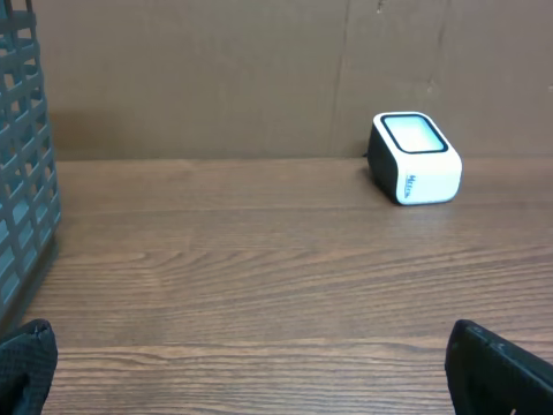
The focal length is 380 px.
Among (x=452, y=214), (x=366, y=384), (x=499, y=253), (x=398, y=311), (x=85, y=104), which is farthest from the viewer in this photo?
(x=85, y=104)

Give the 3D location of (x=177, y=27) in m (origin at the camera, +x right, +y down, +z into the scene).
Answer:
(-0.138, -0.253, 0.512)

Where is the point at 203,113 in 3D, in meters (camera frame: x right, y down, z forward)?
(-0.115, -0.147, 0.577)

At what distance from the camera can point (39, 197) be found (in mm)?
305

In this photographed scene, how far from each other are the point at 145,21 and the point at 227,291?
39.6 cm

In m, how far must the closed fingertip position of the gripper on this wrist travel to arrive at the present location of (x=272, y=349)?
0.213

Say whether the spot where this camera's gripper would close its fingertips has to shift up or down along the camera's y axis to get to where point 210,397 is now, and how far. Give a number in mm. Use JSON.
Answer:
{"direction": "down", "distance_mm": 98}

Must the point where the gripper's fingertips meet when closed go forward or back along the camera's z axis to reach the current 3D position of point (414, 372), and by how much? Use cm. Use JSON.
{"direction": "forward", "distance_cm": 19.0}

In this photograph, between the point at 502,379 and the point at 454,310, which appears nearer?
the point at 502,379

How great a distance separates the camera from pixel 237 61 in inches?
21.43

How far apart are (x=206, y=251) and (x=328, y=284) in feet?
0.430

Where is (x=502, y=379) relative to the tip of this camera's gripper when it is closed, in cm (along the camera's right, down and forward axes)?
(5.2, -0.1, -2.1)

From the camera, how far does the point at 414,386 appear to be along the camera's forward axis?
275mm

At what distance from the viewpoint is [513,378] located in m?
0.072

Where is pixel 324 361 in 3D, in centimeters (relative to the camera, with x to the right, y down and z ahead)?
(3.6, 11.7, 28.9)

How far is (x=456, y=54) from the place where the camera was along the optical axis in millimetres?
574

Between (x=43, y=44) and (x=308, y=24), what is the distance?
37.7 centimetres

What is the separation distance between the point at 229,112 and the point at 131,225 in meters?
0.246

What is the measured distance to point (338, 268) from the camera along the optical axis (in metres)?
0.387

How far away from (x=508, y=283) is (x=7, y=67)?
1.536 feet

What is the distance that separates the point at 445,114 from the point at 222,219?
40.7cm

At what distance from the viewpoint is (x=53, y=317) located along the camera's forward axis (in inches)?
11.96

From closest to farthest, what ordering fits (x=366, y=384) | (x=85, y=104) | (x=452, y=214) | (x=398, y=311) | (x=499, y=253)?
(x=366, y=384)
(x=398, y=311)
(x=499, y=253)
(x=452, y=214)
(x=85, y=104)

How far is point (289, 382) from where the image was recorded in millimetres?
270

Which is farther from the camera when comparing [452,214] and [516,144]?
[516,144]

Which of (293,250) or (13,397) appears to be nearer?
(13,397)

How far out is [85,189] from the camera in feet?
1.646
